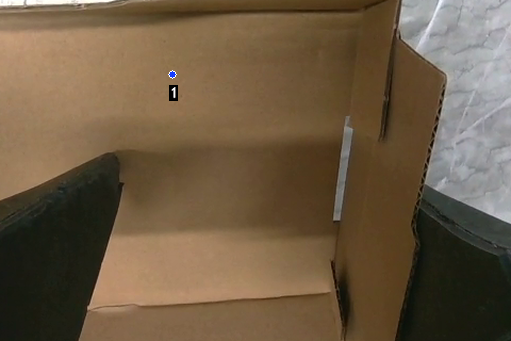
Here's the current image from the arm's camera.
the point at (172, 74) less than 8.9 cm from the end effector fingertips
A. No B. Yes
B.
